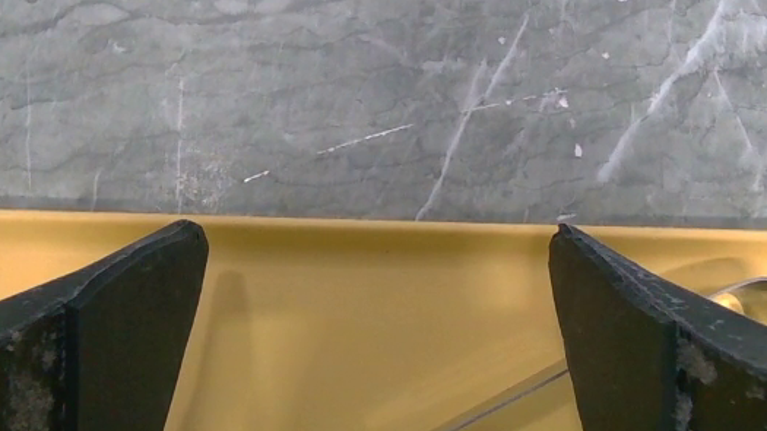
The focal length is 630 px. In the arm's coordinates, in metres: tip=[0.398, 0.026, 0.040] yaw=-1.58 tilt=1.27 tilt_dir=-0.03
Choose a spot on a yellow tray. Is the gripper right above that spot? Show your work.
Yellow tray: at (373, 323)
Where the gripper would land: (372, 253)
Gap right in the image ≈ 0.001 m
Gap up in the image ≈ -0.018 m
Image right, in the arm's axes = (cos(yaw), sin(yaw)) = (cos(-1.58), sin(-1.58)) = (-0.009, -1.000)
Image up, in the arm's axes = (-sin(yaw), cos(yaw)) = (1.000, -0.009)
Move = gap right × image right + gap up × image up = 0.001 × (-0.009, -1.000) + (-0.018) × (1.000, -0.009) = (-0.018, -0.001) m
Goal = tip + move = (0.398, 0.026) + (-0.018, -0.001) = (0.380, 0.025) m
Distance to move = √((-0.018)² + (-0.001)²) = 0.018 m
Lined up (within 0.02 m)? 0.018 < 0.02, so yes
